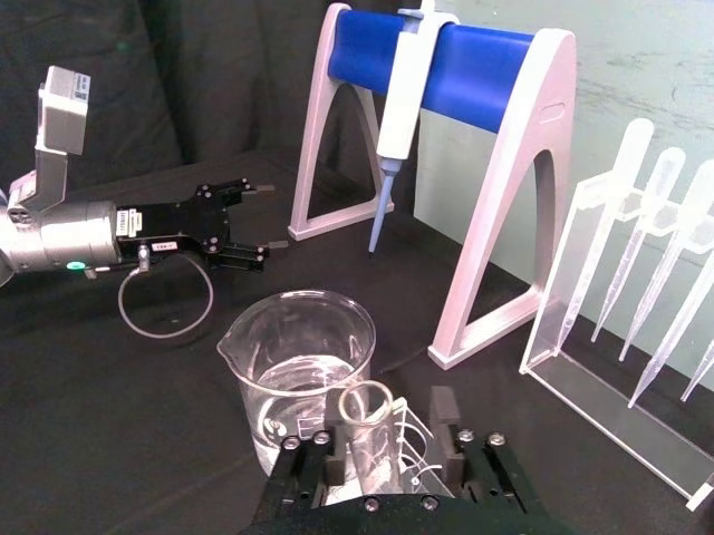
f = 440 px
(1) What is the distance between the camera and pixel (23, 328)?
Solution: About 45.5 cm
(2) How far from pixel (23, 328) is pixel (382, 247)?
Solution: About 41.3 cm
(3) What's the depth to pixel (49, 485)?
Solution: About 32.0 cm
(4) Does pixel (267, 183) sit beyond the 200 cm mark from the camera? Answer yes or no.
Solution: No
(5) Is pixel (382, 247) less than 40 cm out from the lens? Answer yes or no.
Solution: No
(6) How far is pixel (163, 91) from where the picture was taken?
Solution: About 73.0 cm
